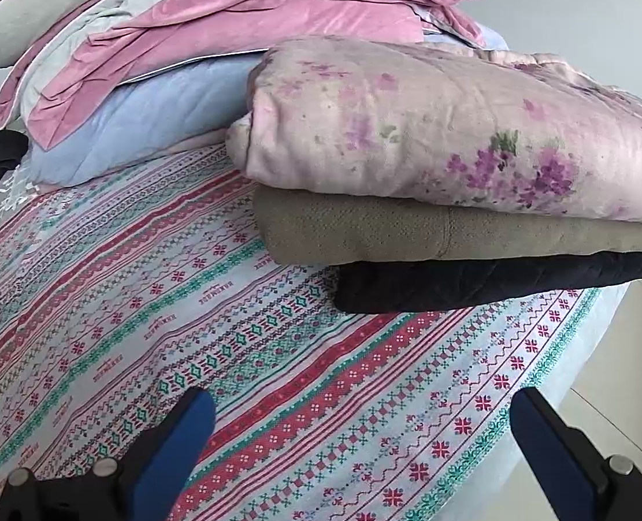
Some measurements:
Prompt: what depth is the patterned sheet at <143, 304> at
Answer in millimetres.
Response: Depth: 338mm.

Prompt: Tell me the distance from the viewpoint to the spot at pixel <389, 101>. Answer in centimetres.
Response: Looks like 17.4cm.

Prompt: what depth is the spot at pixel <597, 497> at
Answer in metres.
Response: Roughly 0.050m from the viewpoint.

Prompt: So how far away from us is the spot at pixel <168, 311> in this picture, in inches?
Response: 13.0in from the camera.

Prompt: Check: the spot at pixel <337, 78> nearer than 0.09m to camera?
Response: nope

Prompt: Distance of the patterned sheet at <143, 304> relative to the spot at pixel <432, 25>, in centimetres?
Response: Best guess: 58.5cm.

